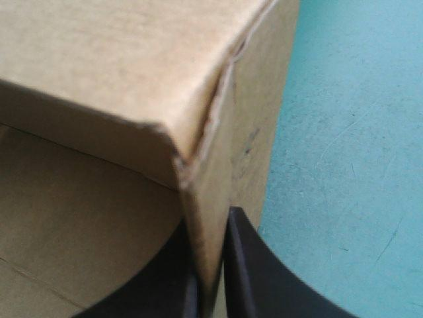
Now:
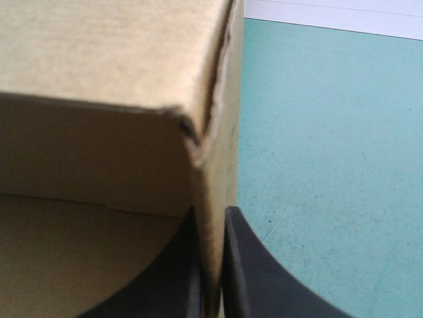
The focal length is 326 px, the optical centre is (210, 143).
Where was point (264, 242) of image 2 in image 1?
[346, 130]
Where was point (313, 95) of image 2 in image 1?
[412, 11]
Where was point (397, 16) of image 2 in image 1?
out of view
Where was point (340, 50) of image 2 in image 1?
out of view
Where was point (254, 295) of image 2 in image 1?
on the gripper
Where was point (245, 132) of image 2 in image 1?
[336, 40]
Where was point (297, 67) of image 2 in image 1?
out of view
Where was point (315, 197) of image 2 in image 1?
[402, 99]
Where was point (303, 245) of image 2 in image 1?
[384, 136]
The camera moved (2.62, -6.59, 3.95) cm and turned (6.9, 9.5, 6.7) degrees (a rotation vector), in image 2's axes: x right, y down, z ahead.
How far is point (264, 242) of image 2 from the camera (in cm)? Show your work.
In image 1: (346, 130)
Lens distortion: small
With the camera's turn undone = (346, 130) rotated by (-6.9, -9.5, -6.7) degrees = (286, 157)
Parallax in y = 157 - 242 = -85 px
Pixels from centre = 157 - 143 = 14 px
Depth = (focal length * move down - pixels from centre * move ahead) / parallax = (326 * (-6.59) - 14 * 3.95) / (-85) = (-2148.34 - 55.3) / (-85) = -2203.64 / (-85) = 25.9 cm
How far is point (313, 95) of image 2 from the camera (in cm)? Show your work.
In image 1: (412, 11)
Lens distortion: small
With the camera's turn undone = (412, 11) rotated by (-6.9, -9.5, -6.7) degrees = (325, 46)
Parallax in y = 46 - 95 = -49 px
Pixels from centre = 46 - 143 = -97 px
Depth = (focal length * move down - pixels from centre * move ahead) / parallax = (326 * (-6.59) - (-97) * 3.95) / (-49) = (-2148.34 - (-383.15)) / (-49) = -1765.19 / (-49) = 36.0 cm
